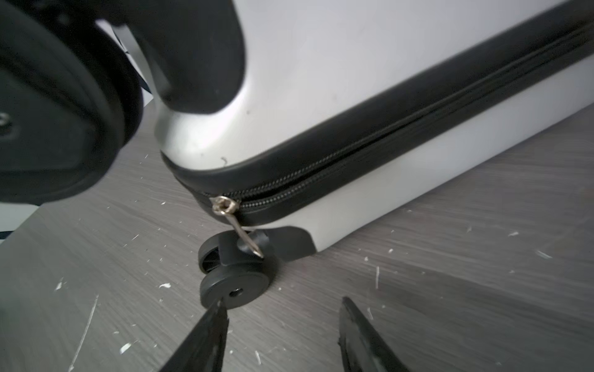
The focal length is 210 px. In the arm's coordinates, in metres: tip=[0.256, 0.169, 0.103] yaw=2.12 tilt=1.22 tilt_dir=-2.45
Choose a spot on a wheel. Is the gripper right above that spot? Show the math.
Wheel: at (236, 283)
Where the gripper would land: (325, 337)
Offset right in the image: about -0.057 m
Offset up in the image: about 0.031 m
Image right, in the arm's axes = (cos(yaw), sin(yaw)) = (cos(2.12), sin(2.12)) = (-0.522, 0.853)
Image up, in the arm's axes = (-sin(yaw), cos(yaw)) = (-0.853, -0.522)
Move = offset right * image right + offset up * image up = -0.057 * (-0.522, 0.853) + 0.031 * (-0.853, -0.522) = (0.003, -0.065) m
Goal = tip + move = (0.256, 0.169) + (0.003, -0.065) = (0.259, 0.104) m
Distance to move = sqrt(0.003^2 + (-0.065)^2) = 0.065 m
Lined up (within 0.02 m)? 0.065 >= 0.02, so no
